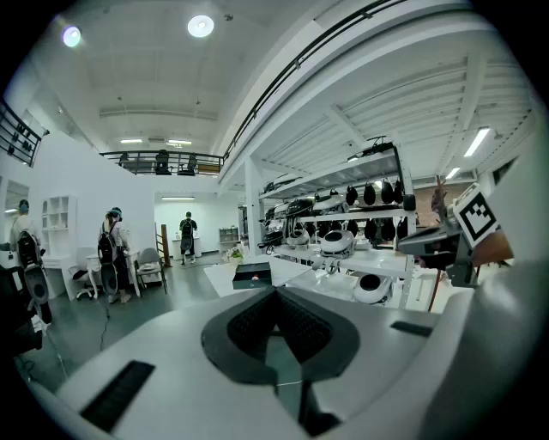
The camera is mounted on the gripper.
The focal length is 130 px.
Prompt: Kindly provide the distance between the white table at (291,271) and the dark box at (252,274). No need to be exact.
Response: 0.3 m

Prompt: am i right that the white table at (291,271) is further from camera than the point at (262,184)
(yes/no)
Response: no

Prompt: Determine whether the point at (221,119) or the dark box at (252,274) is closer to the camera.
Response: the dark box at (252,274)

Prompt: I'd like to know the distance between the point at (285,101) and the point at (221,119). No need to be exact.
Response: 5.1 m

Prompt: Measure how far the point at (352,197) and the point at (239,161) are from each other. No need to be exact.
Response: 2.3 m

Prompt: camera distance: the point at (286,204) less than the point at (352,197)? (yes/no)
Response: no

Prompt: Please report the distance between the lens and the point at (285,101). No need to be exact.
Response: 1.3 m

